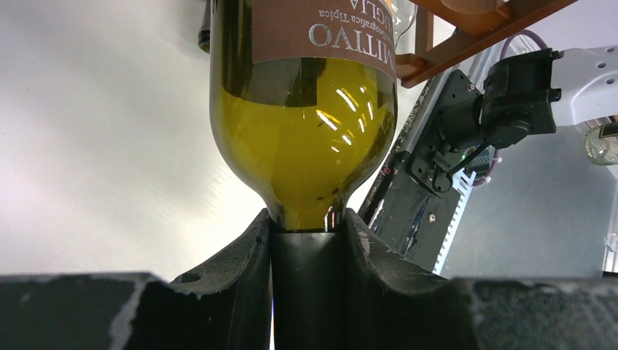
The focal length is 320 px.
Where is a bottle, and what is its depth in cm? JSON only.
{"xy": [303, 89], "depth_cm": 9.9}
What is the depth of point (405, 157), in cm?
41.1
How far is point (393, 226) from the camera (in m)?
0.39
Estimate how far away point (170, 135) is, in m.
0.29
